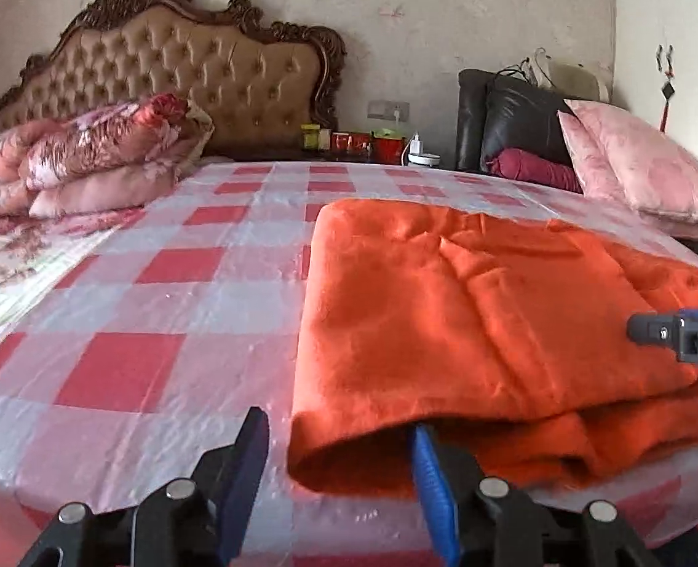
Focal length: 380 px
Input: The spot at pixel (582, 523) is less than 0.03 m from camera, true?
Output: No
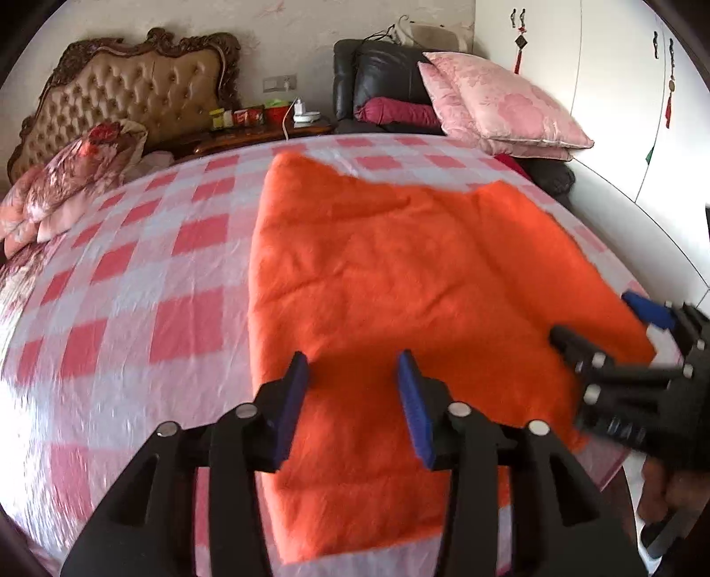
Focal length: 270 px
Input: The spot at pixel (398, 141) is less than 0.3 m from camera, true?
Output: No
